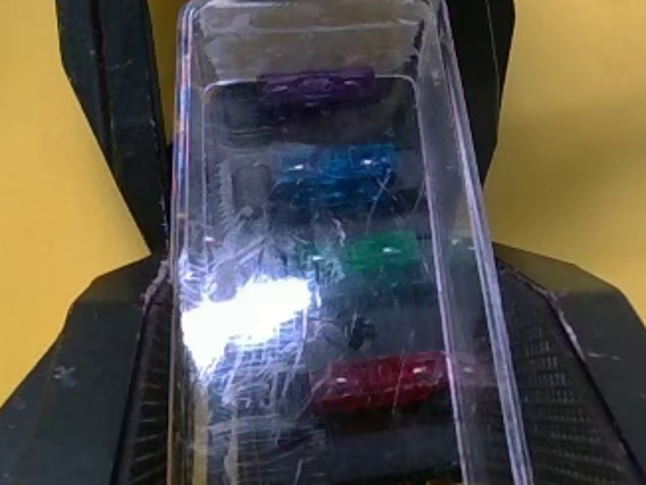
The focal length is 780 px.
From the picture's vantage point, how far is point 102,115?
0.121 metres

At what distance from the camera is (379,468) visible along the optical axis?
8.5 centimetres

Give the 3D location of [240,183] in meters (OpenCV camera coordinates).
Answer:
(-0.011, -0.008, 0.099)

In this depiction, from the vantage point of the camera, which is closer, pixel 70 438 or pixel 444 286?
pixel 70 438

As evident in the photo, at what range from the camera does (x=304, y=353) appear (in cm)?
8.9

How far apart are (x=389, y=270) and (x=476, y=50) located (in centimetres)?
5.4

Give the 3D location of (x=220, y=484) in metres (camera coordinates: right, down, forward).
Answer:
(-0.011, 0.025, 0.083)

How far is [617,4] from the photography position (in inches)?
6.92

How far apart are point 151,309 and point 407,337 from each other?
29mm

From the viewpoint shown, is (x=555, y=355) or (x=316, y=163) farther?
(x=316, y=163)

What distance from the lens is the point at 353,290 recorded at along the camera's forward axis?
0.093m

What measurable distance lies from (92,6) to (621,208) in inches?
4.17

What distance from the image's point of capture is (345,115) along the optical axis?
104 millimetres

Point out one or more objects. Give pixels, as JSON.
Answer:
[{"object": "clear cover", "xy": [316, 327]}]

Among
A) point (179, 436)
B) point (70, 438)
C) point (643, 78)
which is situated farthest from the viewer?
point (643, 78)

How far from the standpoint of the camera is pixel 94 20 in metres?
0.121

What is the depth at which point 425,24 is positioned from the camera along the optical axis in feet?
0.340
